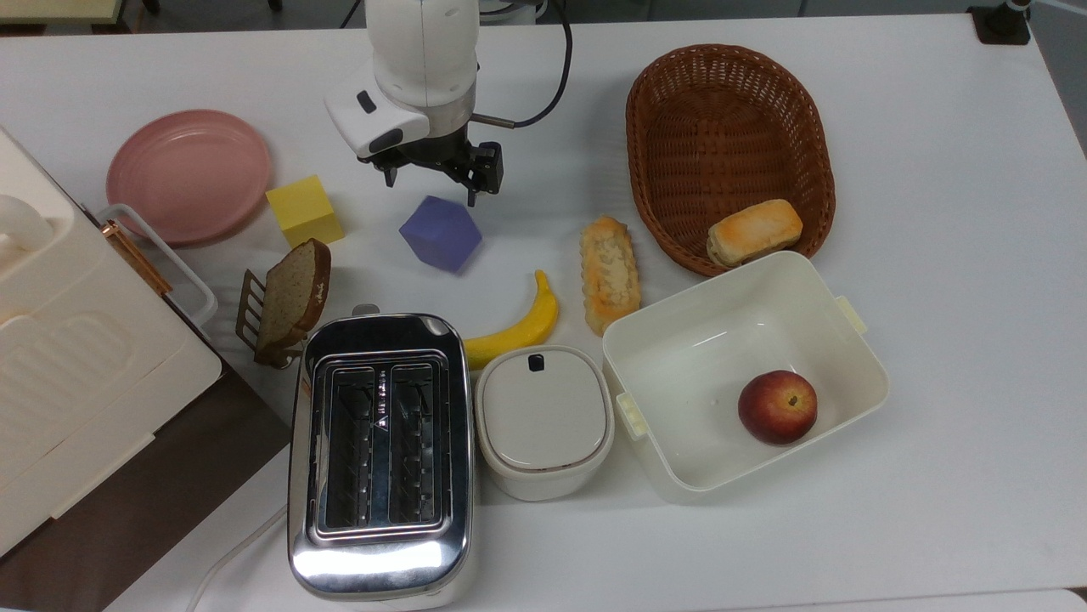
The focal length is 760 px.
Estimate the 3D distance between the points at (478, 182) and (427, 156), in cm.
9.3
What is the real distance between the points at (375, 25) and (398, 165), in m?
0.23
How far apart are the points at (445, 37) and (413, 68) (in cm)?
4.0
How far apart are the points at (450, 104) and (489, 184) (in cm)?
15.8
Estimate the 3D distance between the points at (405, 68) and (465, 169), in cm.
20.2
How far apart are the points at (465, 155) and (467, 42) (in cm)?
17.8
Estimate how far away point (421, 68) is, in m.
0.58
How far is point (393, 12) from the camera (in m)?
0.54
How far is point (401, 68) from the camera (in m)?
0.59
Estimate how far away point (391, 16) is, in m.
0.54
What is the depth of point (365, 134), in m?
0.63
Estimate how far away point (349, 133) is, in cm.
63.7
